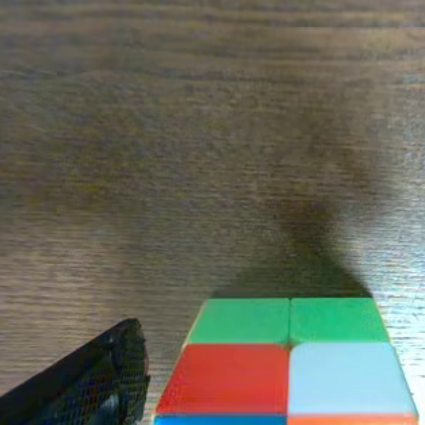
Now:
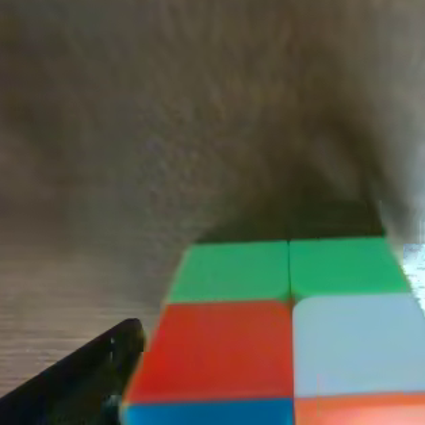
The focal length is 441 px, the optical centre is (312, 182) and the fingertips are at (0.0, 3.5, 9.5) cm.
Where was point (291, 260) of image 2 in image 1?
[291, 314]
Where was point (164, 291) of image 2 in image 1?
[185, 332]
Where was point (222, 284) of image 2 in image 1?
[238, 331]
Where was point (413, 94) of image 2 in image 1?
[408, 183]
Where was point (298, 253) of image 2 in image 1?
[297, 309]
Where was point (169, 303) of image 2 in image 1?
[189, 343]
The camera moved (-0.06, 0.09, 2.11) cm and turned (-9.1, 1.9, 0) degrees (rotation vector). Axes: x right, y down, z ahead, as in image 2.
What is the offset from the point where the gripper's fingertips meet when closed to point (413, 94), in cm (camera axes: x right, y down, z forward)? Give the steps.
Same point in image 1: (408, 183)
Lens distortion: small
Corrected for the turn = (408, 183) rotated by (9.1, -1.9, 0) degrees = (394, 113)
Shift in x = 394 - 413 = -19 px
Pixels from centre = 394 - 312 = 82 px
Depth = (focal length × move right - pixels from centre × move ahead) / shift = (441 × (-0.06) - 82 × 2.11) / (-19) = (-26.46 - 173.02) / (-19) = -199.48 / (-19) = 10.5 cm
Right of the camera = (x - centre x) × depth / focal length = (413 - 312) × 10.5 / 441 = 2.4 cm
Down from the camera = (y - centre y) × depth / focal length = (94 - 182) × 10.5 / 441 = -2.1 cm
From the fingertips = (right, down, depth) - fingertips = (2.4, -2.1, 10.5) - (0.0, 3.5, 9.5) = (2.4, -5.6, 1.0) cm
Between the fingers? no
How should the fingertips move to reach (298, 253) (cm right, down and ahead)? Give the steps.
Same point in image 1: (297, 309)
Lens distortion: too large to triangulate
Estimated depth ≈ 10.1 cm
Right of the camera = (x - centre x) × depth / focal length = (298 - 312) × 10.1 / 441 = -0.3 cm
Down from the camera = (y - centre y) × depth / focal length = (253 - 182) × 10.1 / 441 = 1.6 cm
From the fingertips = (right, down, depth) - fingertips = (-0.3, 1.6, 10.1) - (0.0, 3.5, 9.5) = (-0.3, -1.9, 0.6) cm
Between the fingers? maybe
